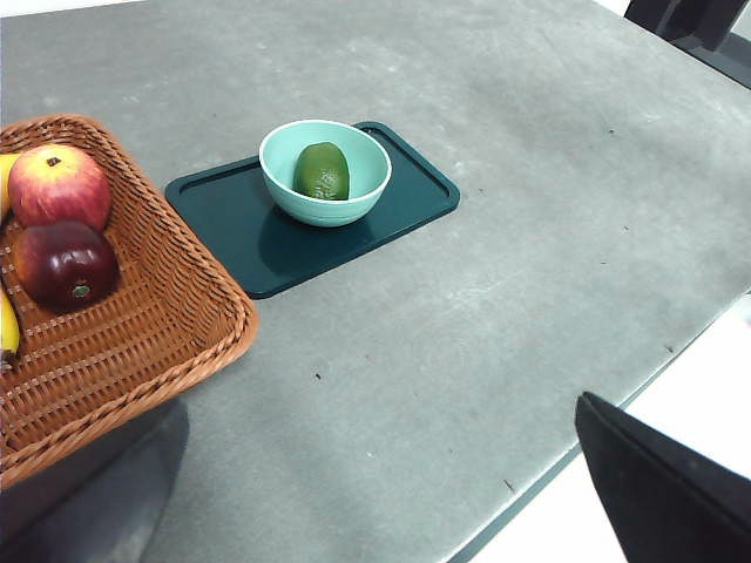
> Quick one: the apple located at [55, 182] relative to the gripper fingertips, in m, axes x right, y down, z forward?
-0.239, -0.102, 0.264
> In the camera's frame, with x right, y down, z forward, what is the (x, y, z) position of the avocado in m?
-0.057, -0.103, 0.491
